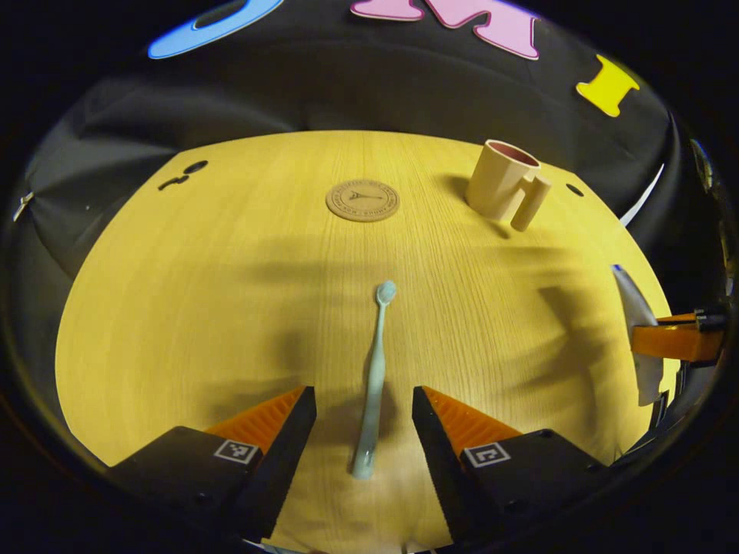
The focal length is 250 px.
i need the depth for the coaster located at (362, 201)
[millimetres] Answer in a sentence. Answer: Along the camera's viewing axis, the coaster located at (362, 201) is 286 millimetres out.
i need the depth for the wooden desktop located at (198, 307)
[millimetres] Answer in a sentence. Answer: Along the camera's viewing axis, the wooden desktop located at (198, 307) is 185 millimetres out.
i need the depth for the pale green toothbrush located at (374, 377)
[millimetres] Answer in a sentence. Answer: Along the camera's viewing axis, the pale green toothbrush located at (374, 377) is 162 millimetres out.
